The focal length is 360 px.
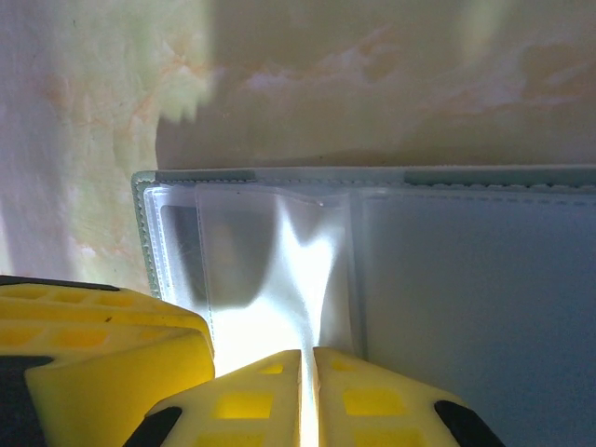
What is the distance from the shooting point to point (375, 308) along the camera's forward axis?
0.081m

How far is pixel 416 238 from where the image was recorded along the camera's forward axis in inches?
2.82

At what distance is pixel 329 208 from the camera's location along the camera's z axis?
8.2 cm

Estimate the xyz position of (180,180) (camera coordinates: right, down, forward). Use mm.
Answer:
(-41, -15, 122)

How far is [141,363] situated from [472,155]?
0.077m

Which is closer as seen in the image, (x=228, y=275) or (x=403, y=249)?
(x=403, y=249)

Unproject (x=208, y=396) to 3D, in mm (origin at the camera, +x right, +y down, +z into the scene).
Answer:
(-17, 32, 68)

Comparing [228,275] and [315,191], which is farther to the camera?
[228,275]

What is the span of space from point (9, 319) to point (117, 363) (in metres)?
0.037

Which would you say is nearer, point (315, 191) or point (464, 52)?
point (464, 52)

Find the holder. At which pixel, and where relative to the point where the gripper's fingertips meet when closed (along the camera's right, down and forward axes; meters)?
(144, 214), offset (-0.062, -0.040, 0.047)

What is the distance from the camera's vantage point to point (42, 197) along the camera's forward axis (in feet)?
0.716

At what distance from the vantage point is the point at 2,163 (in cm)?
25.6

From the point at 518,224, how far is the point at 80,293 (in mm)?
116

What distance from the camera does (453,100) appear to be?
0.216 ft

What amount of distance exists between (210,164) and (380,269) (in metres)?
0.063

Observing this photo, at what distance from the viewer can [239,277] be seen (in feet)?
0.354

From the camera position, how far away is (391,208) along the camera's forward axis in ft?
0.242
